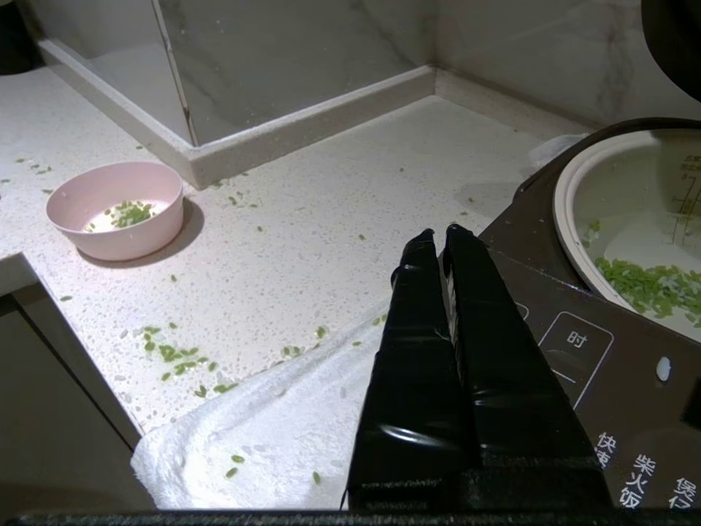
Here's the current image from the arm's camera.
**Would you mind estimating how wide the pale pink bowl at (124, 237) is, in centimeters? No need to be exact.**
It measures about 12 centimeters.

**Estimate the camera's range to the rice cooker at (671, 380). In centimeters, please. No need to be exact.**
About 14 centimeters from the camera.

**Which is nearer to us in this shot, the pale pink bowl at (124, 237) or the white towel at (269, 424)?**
Should be the white towel.

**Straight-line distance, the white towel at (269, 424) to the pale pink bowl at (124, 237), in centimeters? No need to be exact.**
They're about 23 centimeters apart.

